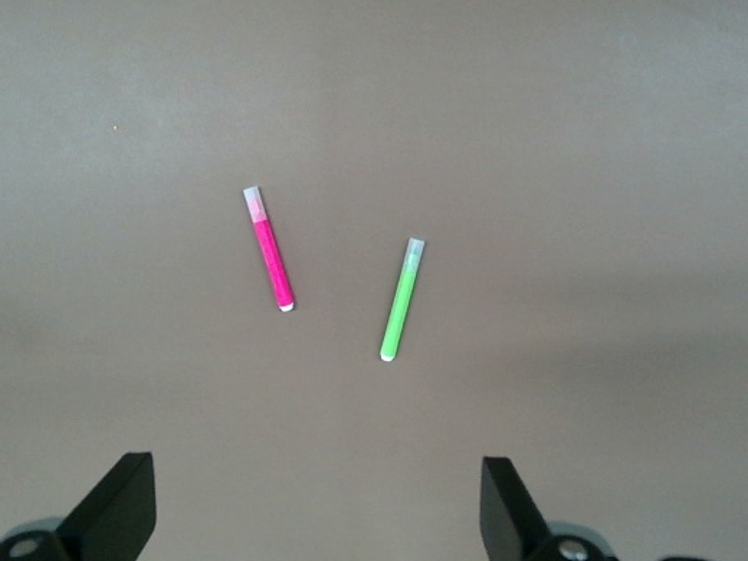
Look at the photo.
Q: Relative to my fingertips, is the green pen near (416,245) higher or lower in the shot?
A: Higher
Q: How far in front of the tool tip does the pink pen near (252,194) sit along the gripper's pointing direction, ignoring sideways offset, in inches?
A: Around 16.4in
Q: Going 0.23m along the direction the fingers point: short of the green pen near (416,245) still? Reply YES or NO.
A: YES
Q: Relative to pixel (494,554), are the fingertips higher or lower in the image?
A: Higher
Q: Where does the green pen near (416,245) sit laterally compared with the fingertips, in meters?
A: 0.071m to the right
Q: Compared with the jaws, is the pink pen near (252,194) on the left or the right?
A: Left
